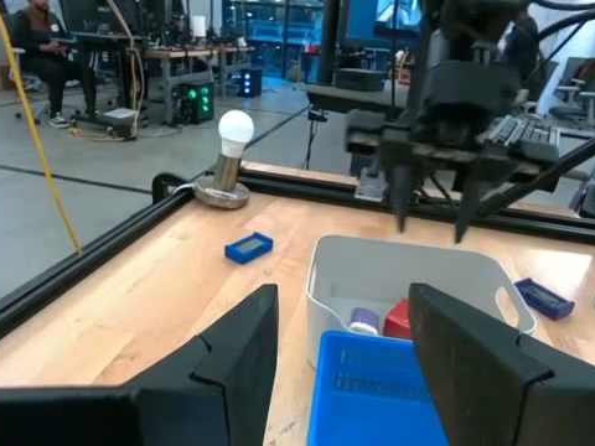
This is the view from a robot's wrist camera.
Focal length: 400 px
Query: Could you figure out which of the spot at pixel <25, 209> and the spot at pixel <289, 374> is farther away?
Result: It's the spot at pixel <25, 209>.
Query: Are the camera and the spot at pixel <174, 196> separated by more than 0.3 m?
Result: Yes.
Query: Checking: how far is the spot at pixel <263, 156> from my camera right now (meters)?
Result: About 3.65 m.
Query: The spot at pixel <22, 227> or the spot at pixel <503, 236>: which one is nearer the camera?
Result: It's the spot at pixel <503, 236>.
